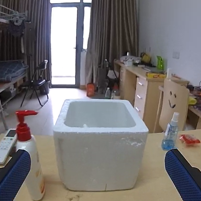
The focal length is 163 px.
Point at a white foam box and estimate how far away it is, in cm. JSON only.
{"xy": [100, 146], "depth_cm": 28.9}
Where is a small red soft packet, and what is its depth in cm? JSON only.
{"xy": [189, 139], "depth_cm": 50.2}
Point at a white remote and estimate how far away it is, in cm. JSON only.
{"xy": [3, 146], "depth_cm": 42.9}
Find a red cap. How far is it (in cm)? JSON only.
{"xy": [24, 133], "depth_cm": 25.9}
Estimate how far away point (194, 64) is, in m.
1.586
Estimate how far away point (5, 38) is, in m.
3.186
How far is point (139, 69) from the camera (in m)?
2.381
